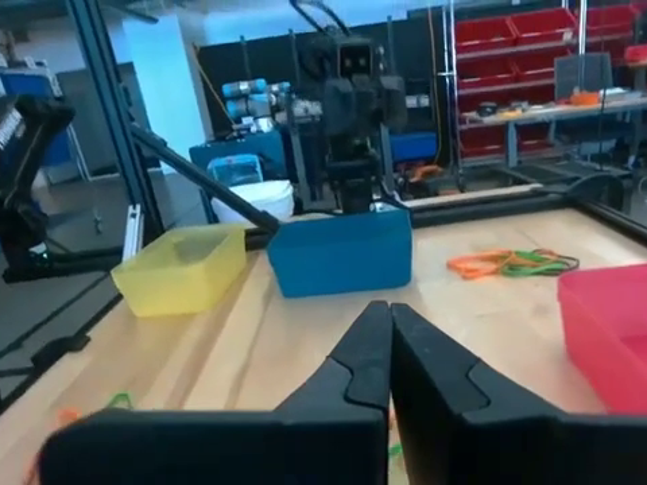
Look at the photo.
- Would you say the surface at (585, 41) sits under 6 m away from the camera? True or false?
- true
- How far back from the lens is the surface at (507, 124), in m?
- 3.03 m
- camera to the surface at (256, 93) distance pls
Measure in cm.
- 270 cm
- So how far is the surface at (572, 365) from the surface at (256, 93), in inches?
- 103 in
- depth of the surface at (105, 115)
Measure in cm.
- 70 cm
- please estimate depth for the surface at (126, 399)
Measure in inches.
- 16 in
